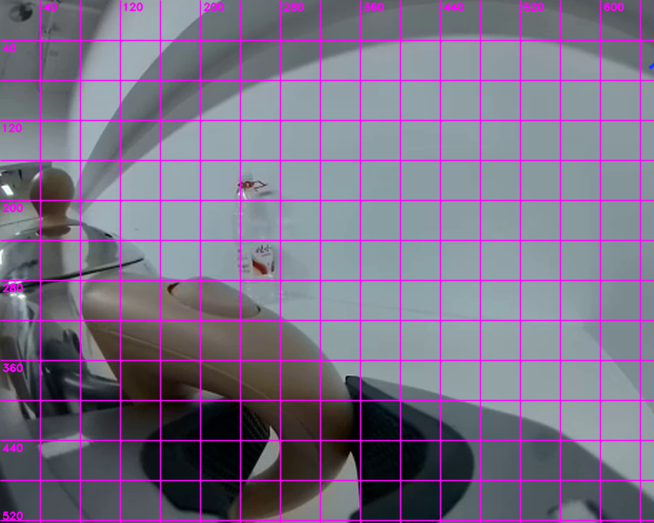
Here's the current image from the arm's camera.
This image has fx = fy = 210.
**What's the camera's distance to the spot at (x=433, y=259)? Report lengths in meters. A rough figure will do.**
0.39 m

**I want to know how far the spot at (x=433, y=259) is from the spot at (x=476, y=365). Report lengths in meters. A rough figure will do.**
0.20 m

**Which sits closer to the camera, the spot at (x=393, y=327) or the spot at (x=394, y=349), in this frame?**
the spot at (x=394, y=349)

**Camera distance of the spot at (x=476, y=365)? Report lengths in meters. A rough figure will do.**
0.25 m

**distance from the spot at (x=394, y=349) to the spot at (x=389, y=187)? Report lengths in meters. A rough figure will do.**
0.29 m

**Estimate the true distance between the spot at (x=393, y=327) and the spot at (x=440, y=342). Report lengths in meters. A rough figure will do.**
0.08 m

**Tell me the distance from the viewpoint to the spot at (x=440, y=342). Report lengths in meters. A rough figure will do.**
0.31 m

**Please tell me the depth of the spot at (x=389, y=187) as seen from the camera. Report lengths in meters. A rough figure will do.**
0.40 m

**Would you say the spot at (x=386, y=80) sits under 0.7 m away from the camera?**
yes

